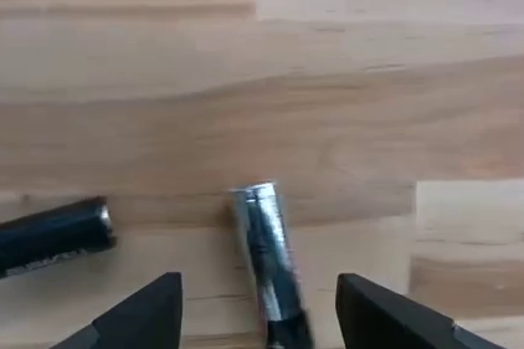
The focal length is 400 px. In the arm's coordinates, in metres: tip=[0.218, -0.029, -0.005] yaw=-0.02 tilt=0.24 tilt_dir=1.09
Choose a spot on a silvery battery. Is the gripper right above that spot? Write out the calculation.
Silvery battery: pixel (272, 266)
Spot straight below the gripper: (265, 293)
Error right in the image ≈ 0.002 m
Error up in the image ≈ 0.007 m
Image right, in the arm's axes = (cos(yaw), sin(yaw)) = (cos(-0.02), sin(-0.02)) = (1.000, -0.020)
Image up, in the arm's axes = (-sin(yaw), cos(yaw)) = (0.020, 1.000)
Move = error right × image right + error up × image up = 0.002 × (1.000, -0.020) + 0.007 × (0.020, 1.000) = (0.002, 0.007) m
Target = tip + move = (0.218, -0.029) + (0.002, 0.007) = (0.220, -0.022) m
Length of the move = √(0.002² + 0.007²) = 0.007 m
Lined up (within 0.02 m)? 0.007 < 0.02, so yes
